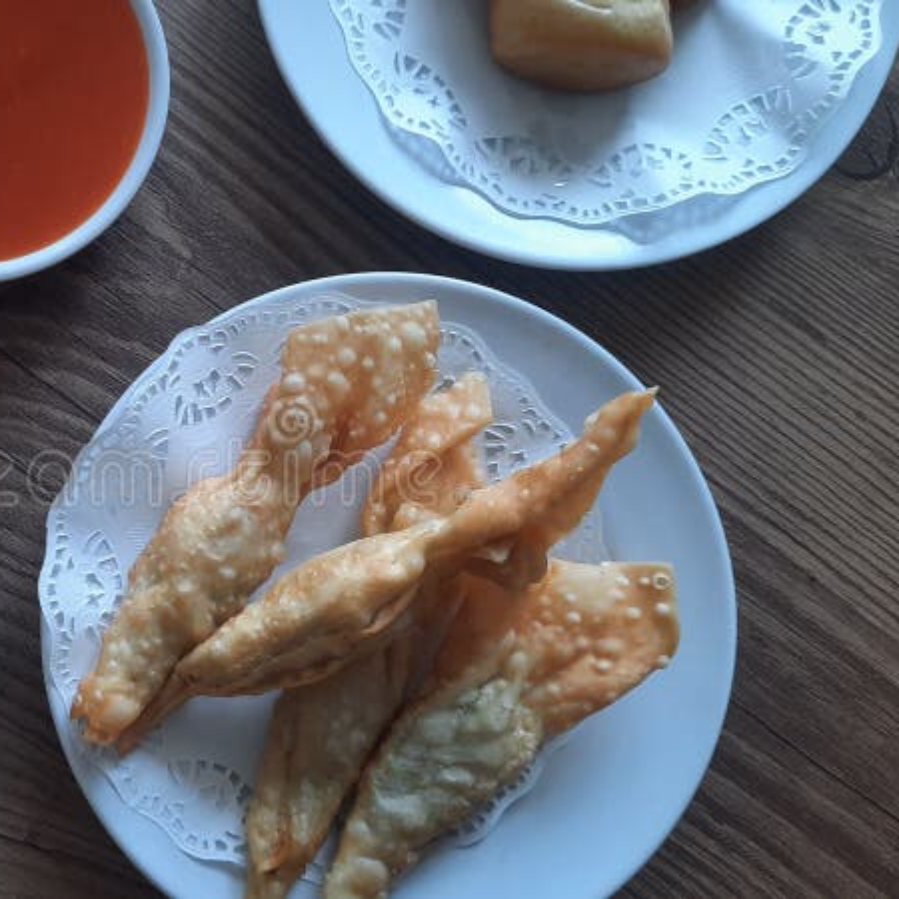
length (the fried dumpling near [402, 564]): 136 millimetres
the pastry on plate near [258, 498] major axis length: 129 millimetres
